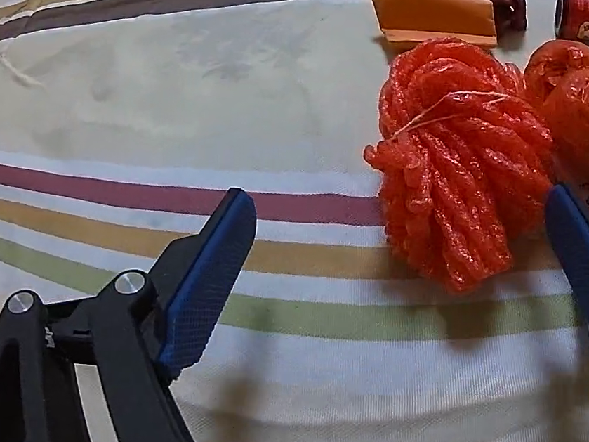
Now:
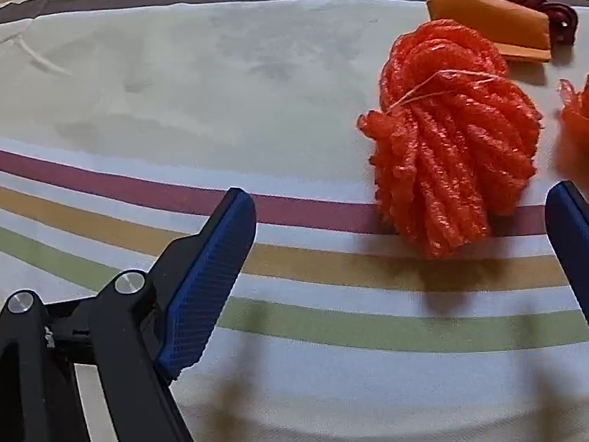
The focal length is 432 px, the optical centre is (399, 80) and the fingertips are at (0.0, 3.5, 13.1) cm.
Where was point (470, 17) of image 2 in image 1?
[411, 9]
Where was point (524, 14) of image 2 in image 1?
[468, 2]
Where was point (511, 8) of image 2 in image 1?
out of view
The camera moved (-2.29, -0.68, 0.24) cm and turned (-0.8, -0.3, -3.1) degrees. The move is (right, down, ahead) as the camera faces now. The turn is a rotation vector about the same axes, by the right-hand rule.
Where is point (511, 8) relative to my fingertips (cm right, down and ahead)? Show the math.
In image 1: out of view, so can't triangulate
Depth ~ 19.3 cm
Right of the camera ~ 5.2 cm
Down from the camera ~ -3.4 cm
Offset = (right, down, depth) - fingertips = (5.2, -3.4, 19.3) - (0.0, 3.5, 13.1) = (5.2, -6.9, 6.2) cm
Between the fingers? no
